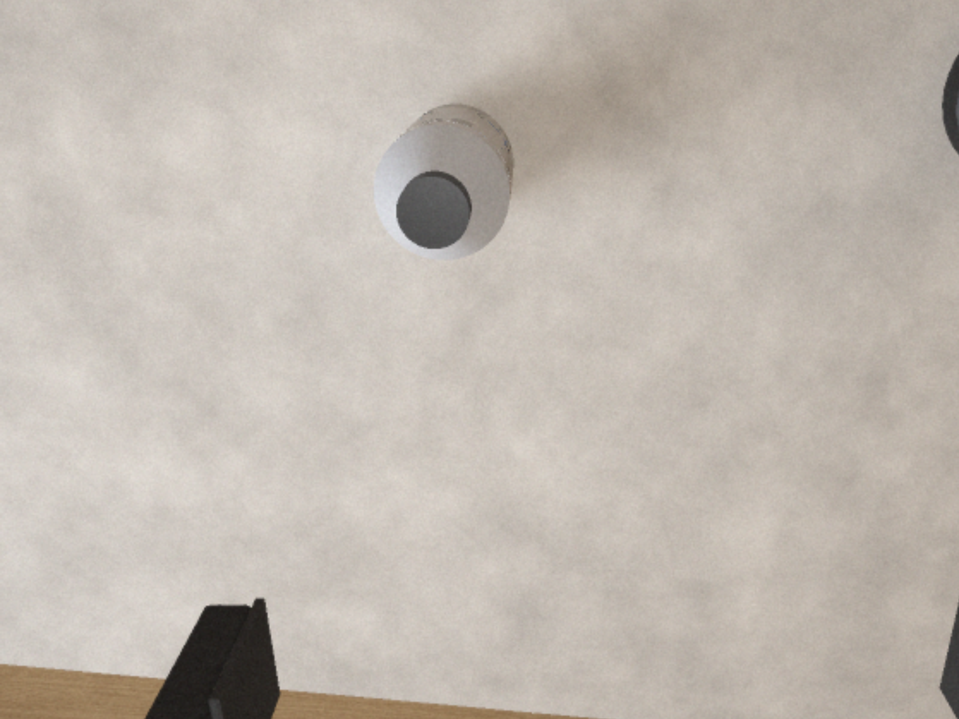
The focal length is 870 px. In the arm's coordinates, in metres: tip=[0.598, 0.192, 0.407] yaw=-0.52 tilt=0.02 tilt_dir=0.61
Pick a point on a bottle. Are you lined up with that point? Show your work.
Bottle: at (446, 182)
Where the gripper would land: (552, 178)
Gap right in the picture ≈ -0.045 m
Gap up in the picture ≈ 0.022 m
Picture right, in the arm's axes = (cos(yaw), sin(yaw)) = (cos(-0.52), sin(-0.52)) = (0.868, -0.497)
Picture up, in the arm's axes = (-sin(yaw), cos(yaw)) = (0.497, 0.868)
Move = gap right × picture right + gap up × picture up = -0.045 × (0.868, -0.497) + 0.022 × (0.497, 0.868) = (-0.028, 0.041) m
Goal = tip + move = (0.598, 0.192) + (-0.028, 0.041) = (0.570, 0.233) m
Distance to move = √((-0.028)² + 0.041²) = 0.050 m
Lined up (within 0.02 m)? 0.050 ≥ 0.02, so no
